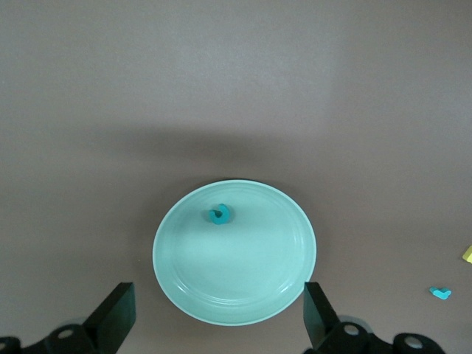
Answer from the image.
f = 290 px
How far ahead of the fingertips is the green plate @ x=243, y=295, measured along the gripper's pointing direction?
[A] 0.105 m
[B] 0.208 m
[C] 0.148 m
B
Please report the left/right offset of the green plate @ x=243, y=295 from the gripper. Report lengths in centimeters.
Right by 1.7 cm.
